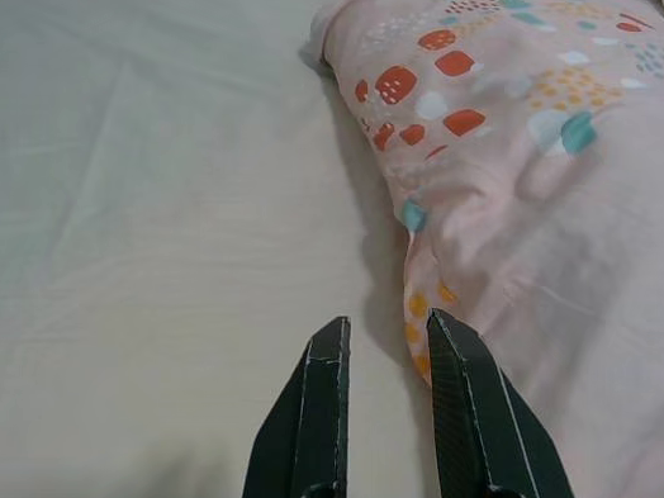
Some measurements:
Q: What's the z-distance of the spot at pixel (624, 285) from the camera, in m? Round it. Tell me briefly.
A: The range from the camera to the spot at pixel (624, 285) is 0.25 m.
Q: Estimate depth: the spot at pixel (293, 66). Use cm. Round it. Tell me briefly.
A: The spot at pixel (293, 66) sits 62 cm from the camera.
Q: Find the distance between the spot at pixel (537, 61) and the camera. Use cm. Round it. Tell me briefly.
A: The spot at pixel (537, 61) lies at roughly 37 cm from the camera.
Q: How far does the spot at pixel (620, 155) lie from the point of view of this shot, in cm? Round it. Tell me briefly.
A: The range from the camera to the spot at pixel (620, 155) is 29 cm.
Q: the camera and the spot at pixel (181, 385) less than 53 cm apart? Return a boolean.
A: true
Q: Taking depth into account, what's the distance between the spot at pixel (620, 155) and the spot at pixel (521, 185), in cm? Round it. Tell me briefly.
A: Going straight from the spot at pixel (620, 155) to the spot at pixel (521, 185) covers 5 cm.
